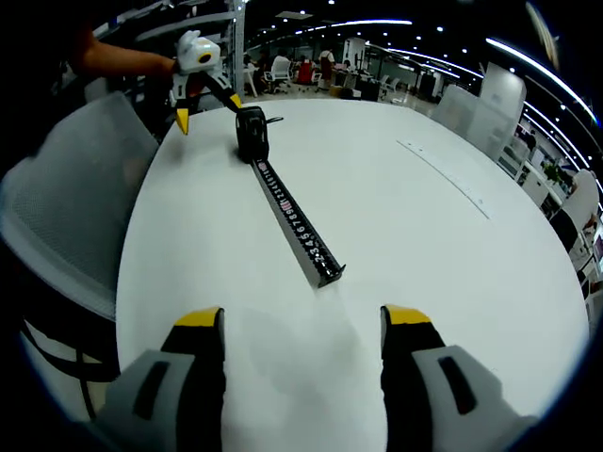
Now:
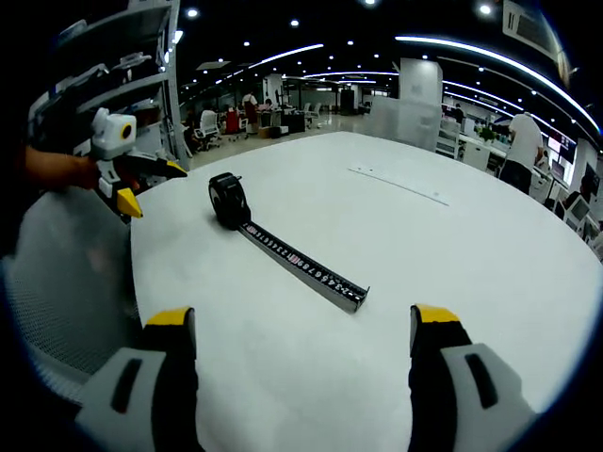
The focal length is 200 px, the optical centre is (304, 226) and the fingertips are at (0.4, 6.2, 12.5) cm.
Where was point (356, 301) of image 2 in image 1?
[324, 275]
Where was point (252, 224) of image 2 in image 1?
[266, 162]
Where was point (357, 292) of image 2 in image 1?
[330, 266]
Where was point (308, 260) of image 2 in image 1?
[298, 211]
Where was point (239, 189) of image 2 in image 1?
[261, 124]
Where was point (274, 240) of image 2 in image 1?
[277, 181]
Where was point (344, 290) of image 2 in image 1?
[318, 257]
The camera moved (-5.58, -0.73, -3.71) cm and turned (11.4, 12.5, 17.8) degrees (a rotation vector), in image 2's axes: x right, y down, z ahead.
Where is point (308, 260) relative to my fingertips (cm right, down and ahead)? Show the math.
In image 1: (298, 211)
Lens distortion: small
Without the rotation = (298, 211) rotated by (-11.4, -12.5, -17.8) degrees = (256, 260)
Shift in x = 256 - 308 = -52 px
Pixels from centre = 256 - 304 = -48 px
Depth = (focal length · move right - pixels from centre · move ahead) / shift = (200 · (-5.58) - (-48) · (-3.71)) / (-52) = (-1116 - 178.08) / (-52) = -1294.08 / (-52) = 24.9 cm
Right of the camera = (x - centre x) · depth / focal length = (308 - 304) · 24.9 / 200 = 0.5 cm
Down from the camera = (y - centre y) · depth / focal length = (260 - 226) · 24.9 / 200 = 4.2 cm
Offset = (right, down, depth) - fingertips = (0.5, 4.2, 24.9) - (0.4, 6.2, 12.5) = (0.1, -2.0, 12.4) cm
If I closed now, would that point be between the fingertips? no
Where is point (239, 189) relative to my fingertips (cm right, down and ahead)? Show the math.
In image 1: (261, 124)
Lens distortion: too large to triangulate
Estimated depth ≈ 31.6 cm
Right of the camera ≈ -10.7 cm
Down from the camera ≈ -6.1 cm
Offset = (right, down, depth) - fingertips = (-10.7, -6.1, 31.6) - (0.4, 6.2, 12.5) = (-11.1, -12.3, 19.1) cm
If I closed now, would that point be between the fingertips? no
